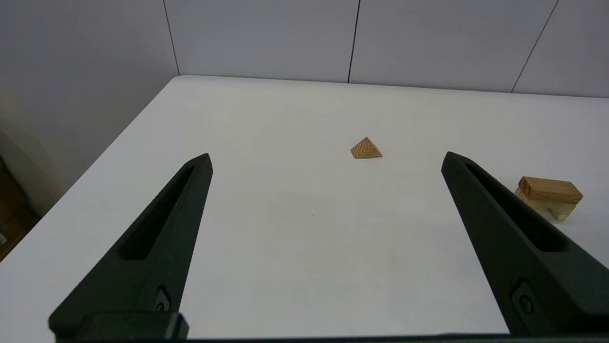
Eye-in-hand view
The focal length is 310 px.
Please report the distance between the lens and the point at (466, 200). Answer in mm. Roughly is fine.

104 millimetres

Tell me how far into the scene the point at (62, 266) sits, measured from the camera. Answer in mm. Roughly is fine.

311 millimetres

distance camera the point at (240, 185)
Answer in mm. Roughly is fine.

425 millimetres

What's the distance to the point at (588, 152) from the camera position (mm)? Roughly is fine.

549 millimetres

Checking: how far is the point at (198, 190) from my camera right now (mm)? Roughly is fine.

105 millimetres

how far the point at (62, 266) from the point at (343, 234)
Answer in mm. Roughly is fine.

300 millimetres

